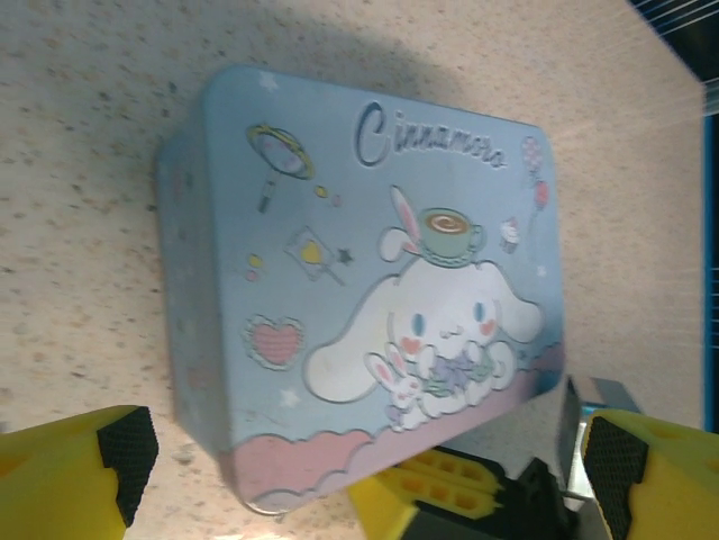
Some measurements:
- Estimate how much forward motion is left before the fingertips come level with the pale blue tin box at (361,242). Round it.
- 7 cm
